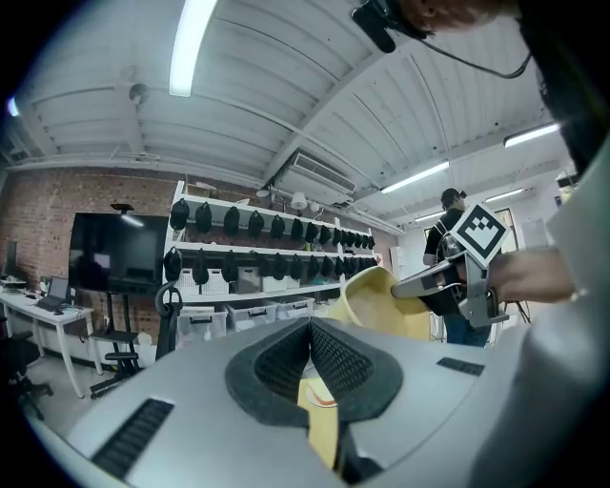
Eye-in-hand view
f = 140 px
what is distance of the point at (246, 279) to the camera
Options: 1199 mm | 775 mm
1199 mm
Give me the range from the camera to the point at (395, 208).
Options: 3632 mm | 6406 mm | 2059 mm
3632 mm
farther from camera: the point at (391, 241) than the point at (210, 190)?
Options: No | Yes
Yes
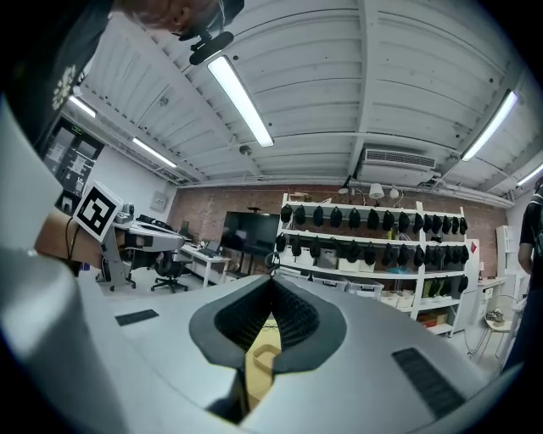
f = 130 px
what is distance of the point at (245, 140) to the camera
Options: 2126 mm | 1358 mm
2126 mm
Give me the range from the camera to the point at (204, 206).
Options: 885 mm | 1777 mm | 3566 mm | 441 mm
3566 mm
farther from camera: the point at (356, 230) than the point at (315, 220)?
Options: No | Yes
Yes
